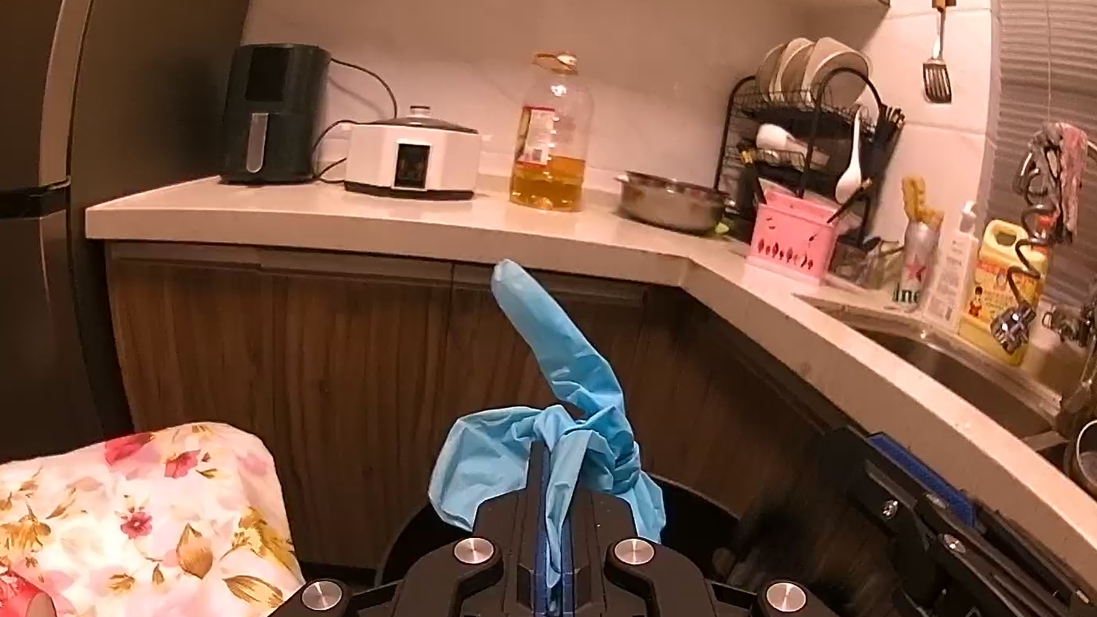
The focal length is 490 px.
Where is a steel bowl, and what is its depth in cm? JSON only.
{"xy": [656, 202], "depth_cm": 102.8}
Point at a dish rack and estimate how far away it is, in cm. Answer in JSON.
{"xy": [820, 126], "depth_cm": 88.7}
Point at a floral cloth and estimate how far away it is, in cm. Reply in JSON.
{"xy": [195, 490], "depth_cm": 29.2}
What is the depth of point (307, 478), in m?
0.745
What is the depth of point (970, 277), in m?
0.625
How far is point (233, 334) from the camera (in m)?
0.631
